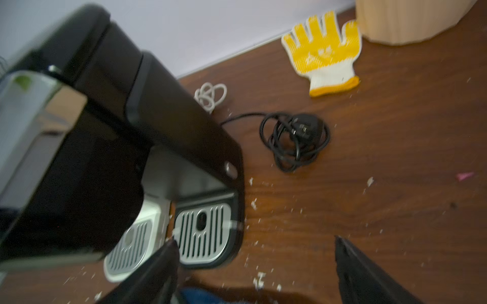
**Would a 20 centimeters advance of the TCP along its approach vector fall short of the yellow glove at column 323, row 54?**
yes

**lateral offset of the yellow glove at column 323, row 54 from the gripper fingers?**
To line the gripper up with the yellow glove at column 323, row 54, it needs to move 14 centimeters to the right.

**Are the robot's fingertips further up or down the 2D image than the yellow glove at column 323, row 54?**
In the 2D image, the robot's fingertips appear further down.

